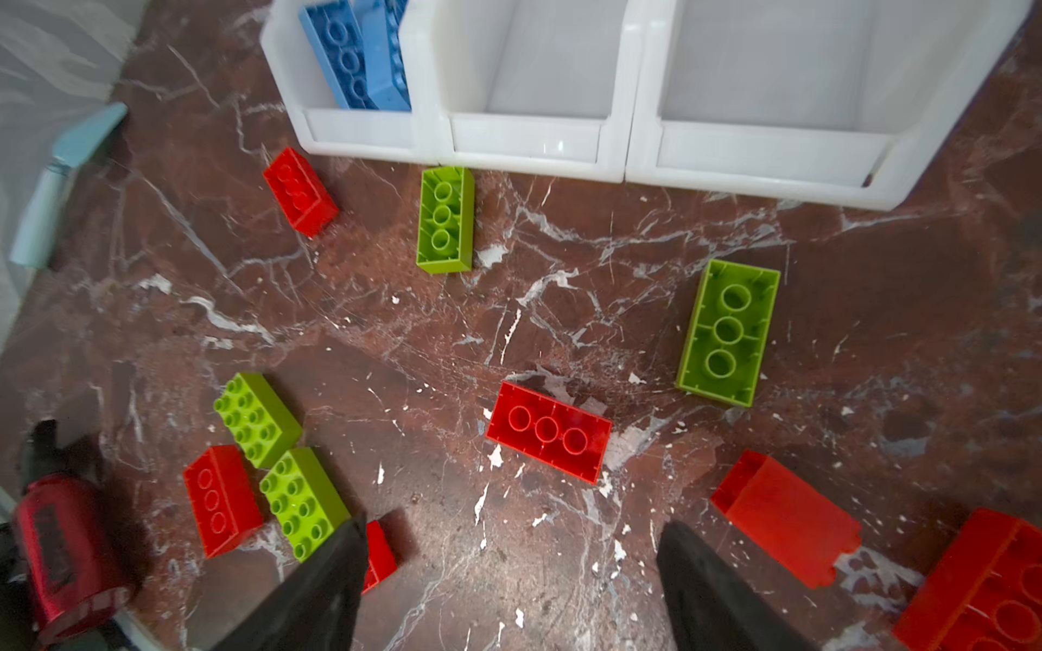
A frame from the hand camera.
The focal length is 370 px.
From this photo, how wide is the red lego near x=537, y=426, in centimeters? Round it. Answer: ~3 centimeters
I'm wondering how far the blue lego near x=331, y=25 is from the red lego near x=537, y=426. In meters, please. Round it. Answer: ~0.28 meters
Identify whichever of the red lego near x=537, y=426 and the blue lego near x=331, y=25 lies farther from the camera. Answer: The blue lego
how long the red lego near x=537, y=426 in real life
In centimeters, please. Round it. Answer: ~6 centimeters
